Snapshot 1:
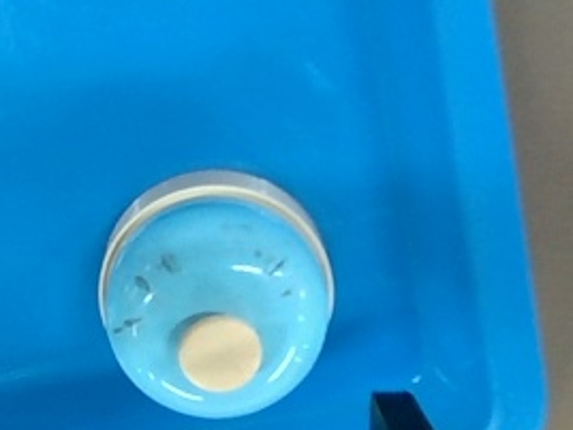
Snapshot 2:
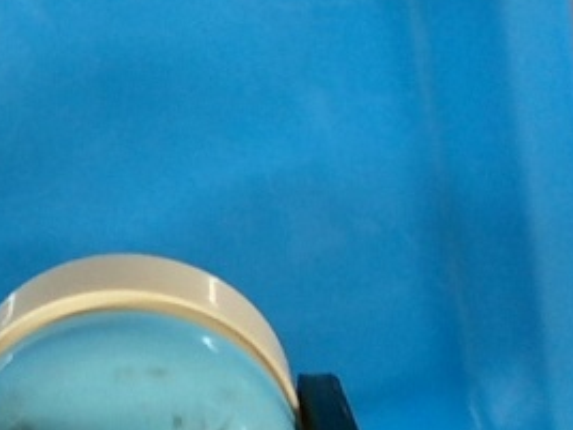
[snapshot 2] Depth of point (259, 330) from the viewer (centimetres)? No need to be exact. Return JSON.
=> {"answer_cm": 14}
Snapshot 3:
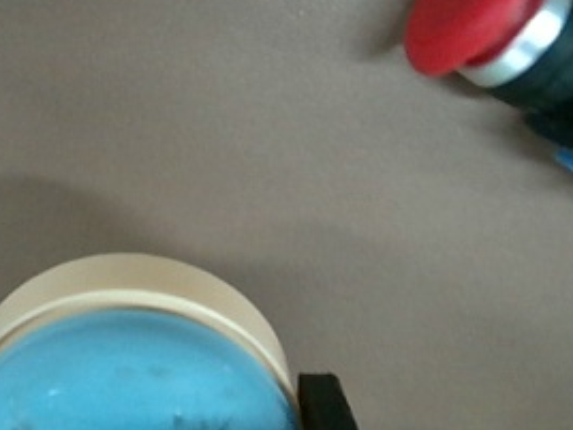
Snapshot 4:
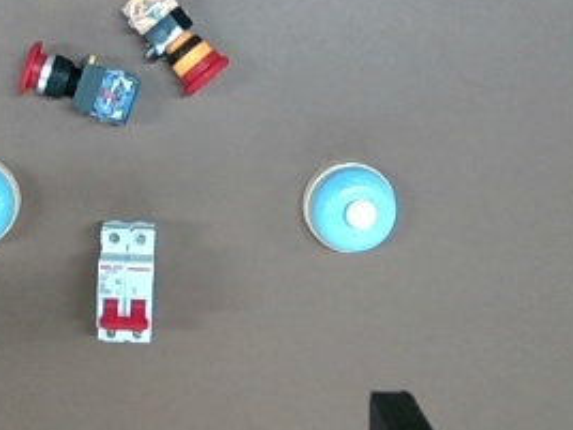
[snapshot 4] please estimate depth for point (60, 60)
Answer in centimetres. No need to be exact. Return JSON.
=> {"answer_cm": 53}
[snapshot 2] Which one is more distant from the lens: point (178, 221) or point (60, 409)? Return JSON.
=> {"answer": "point (178, 221)"}
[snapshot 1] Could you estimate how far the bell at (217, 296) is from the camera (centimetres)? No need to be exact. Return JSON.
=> {"answer_cm": 20}
